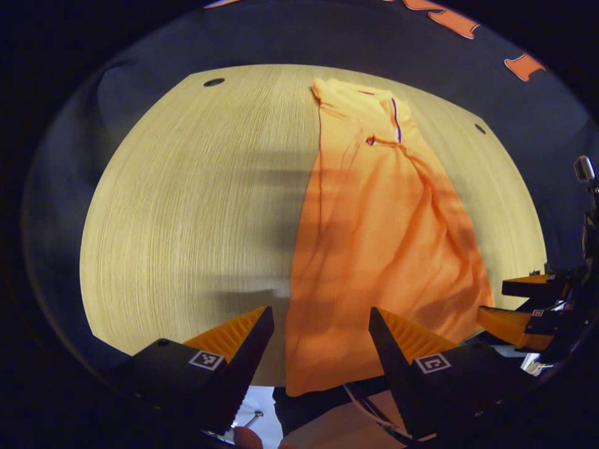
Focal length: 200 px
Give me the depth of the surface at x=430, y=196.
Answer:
approximately 0.240 metres
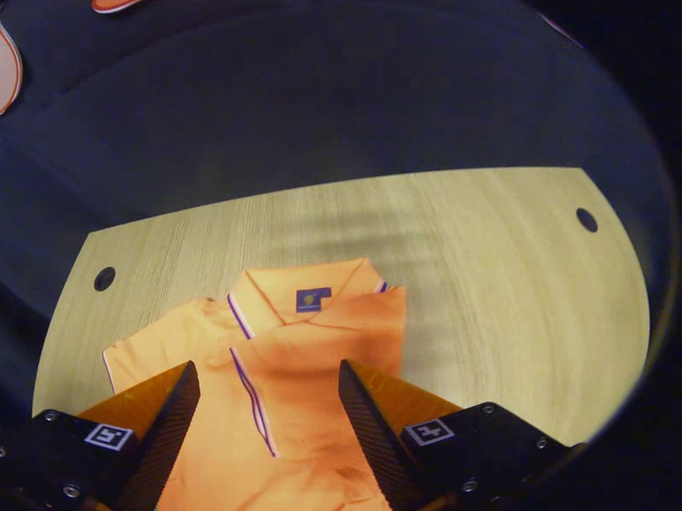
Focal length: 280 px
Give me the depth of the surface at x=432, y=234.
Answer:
approximately 0.347 metres
